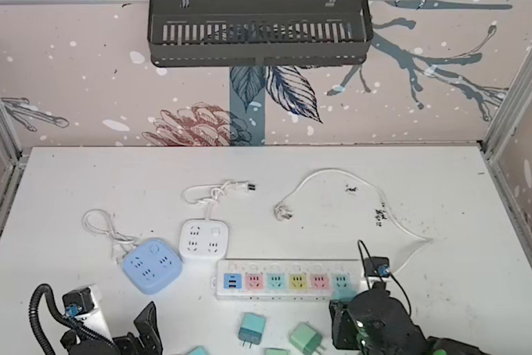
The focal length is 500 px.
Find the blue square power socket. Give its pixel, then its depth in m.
(154, 264), 1.001 m
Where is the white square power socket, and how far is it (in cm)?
(199, 237), 103.9 cm
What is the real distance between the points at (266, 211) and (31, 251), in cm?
50.4
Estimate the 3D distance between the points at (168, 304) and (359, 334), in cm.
42.9
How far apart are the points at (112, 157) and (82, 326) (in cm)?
64.4
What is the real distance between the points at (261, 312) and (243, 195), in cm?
28.7
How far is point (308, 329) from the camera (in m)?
0.92
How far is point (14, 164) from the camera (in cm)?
126.8
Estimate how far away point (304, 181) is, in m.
1.15
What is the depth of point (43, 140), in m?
1.26
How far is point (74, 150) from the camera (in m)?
1.24
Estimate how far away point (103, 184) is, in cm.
116.9
